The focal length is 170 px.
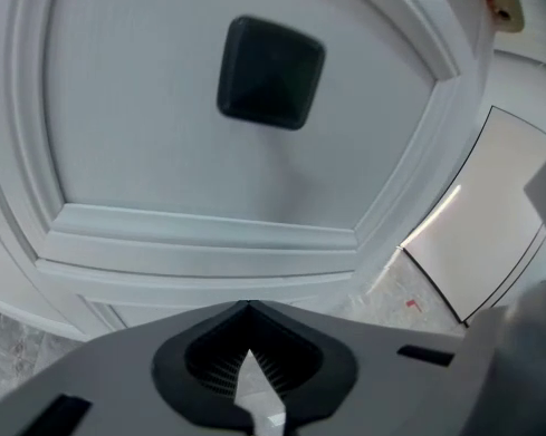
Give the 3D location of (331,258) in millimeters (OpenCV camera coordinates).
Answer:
(53, 36, 150)

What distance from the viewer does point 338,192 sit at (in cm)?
11.3

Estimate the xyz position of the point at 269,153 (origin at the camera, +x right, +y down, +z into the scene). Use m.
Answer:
(-0.001, -0.032, 0.081)

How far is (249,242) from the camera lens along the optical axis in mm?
107

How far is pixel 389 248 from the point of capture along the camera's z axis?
7.56 inches

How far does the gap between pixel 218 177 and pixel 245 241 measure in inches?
1.75

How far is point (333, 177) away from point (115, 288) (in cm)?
17.8

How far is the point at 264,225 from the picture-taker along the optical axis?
10.9cm

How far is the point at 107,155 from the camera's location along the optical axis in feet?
0.18

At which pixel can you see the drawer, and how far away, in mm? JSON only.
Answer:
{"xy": [169, 157], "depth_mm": 66}

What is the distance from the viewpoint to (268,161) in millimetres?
83

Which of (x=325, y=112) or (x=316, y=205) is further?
(x=316, y=205)

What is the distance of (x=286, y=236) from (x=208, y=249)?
53mm

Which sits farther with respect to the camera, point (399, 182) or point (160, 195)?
point (399, 182)

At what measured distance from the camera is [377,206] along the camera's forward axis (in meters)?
0.13

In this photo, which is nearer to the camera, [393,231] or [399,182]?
[399,182]

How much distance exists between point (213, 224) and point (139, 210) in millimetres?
44

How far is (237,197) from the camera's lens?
9.2 cm
